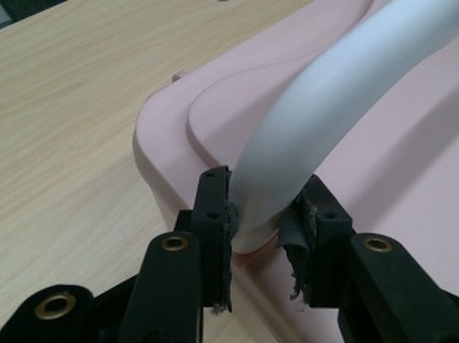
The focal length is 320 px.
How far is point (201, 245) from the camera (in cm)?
7.8
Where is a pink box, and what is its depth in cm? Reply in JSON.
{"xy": [427, 178], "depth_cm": 16.5}
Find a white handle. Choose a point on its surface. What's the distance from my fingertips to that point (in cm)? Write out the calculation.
Where the fingertips would meet: at (257, 196), depth: about 11.2 cm
White handle: at (315, 126), depth: about 7.6 cm
Forward = object depth - fingertip depth = 7.6 - 11.2 = -3.6 cm
Right of the fingertips: about 1.0 cm
Down from the fingertips: about -1.9 cm
Total distance = sqrt(forward^2 + right^2 + down^2) = sqrt((-3.6)^2 + 1.0^2 + (-1.9)^2) = 4.2 cm
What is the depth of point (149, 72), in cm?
33.2
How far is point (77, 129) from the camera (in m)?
0.30
